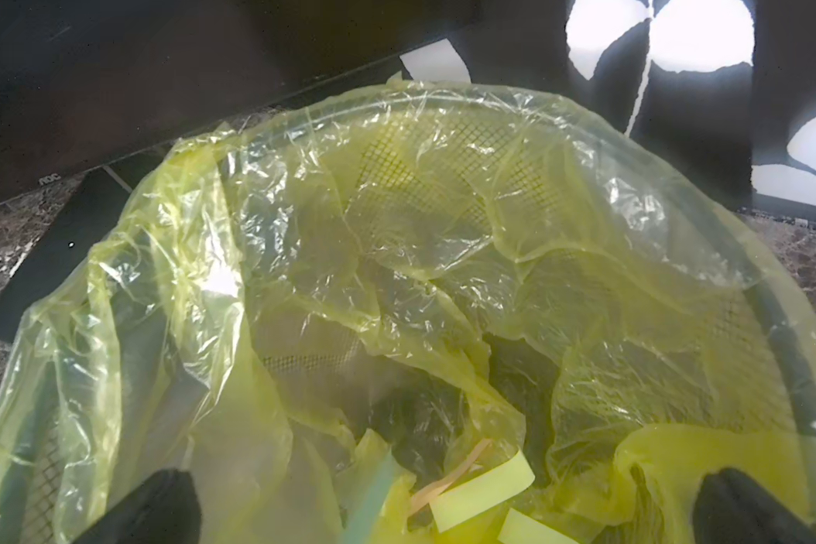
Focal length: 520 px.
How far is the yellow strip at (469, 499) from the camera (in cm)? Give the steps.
True span ≈ 6.6 cm
Opposite edges: (434, 518), (529, 467)
Apparent span = √((529 - 434)² + (518 - 467)²) = 108 px
Distance = focal length · true span / apparent span = 520 · 6.6 / 108 = 31.8 cm
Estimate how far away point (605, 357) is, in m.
0.24
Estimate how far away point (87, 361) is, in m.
0.17
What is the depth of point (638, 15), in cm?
40.4
